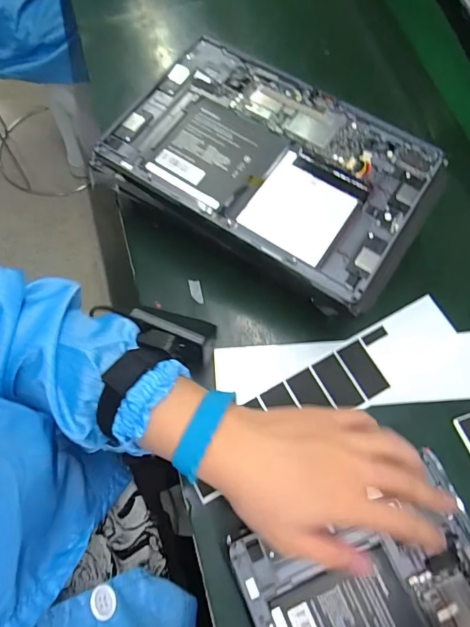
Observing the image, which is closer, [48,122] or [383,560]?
[383,560]

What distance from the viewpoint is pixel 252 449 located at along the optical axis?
27.4 cm

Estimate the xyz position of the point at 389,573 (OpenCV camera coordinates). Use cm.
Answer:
(10.9, 18.5, 30.3)

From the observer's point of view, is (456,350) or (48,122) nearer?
(456,350)

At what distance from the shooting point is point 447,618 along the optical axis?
0.292m

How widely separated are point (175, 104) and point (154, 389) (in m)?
0.259

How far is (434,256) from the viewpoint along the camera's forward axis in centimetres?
40.5

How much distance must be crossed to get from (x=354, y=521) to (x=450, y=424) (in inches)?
6.02

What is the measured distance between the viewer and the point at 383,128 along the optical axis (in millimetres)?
366

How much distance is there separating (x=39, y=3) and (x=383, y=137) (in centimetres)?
81.5

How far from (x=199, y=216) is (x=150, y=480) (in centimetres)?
30.7

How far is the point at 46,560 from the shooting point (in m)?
0.253

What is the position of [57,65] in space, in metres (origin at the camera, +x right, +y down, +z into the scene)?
(-0.390, -0.543, 0.899)

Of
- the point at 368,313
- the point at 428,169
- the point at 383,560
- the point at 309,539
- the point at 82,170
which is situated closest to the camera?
the point at 309,539

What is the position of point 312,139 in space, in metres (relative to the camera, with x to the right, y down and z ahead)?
(0.068, -0.152, 0.364)

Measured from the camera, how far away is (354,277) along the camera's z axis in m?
0.320

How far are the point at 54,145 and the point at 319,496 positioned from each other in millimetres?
1332

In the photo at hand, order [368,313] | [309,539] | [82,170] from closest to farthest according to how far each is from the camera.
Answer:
[309,539] → [368,313] → [82,170]

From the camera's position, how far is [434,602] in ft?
0.969

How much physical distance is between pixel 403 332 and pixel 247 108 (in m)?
0.249

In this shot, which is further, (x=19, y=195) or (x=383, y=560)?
(x=19, y=195)

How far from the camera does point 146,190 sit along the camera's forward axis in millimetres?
361

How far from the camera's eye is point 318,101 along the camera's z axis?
378 millimetres
